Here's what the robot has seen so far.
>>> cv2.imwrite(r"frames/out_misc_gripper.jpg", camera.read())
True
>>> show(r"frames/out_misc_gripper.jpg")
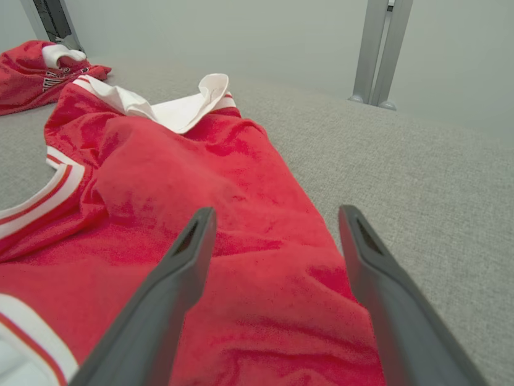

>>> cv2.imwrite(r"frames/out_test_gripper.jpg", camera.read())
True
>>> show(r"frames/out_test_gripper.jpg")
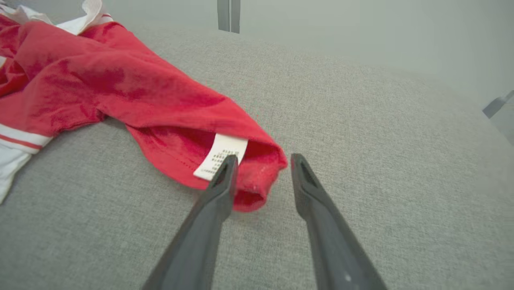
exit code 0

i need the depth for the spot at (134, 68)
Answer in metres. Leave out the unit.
0.166
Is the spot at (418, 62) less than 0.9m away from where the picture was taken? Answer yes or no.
yes
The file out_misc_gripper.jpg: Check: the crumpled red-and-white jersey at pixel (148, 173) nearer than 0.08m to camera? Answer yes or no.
no
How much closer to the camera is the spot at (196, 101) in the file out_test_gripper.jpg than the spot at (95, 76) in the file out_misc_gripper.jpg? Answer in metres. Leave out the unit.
0.238
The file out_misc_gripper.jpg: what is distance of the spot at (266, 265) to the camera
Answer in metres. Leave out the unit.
0.130
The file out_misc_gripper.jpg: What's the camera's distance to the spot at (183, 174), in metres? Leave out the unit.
0.180
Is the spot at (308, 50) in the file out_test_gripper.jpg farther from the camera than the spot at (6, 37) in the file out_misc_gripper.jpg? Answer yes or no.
no
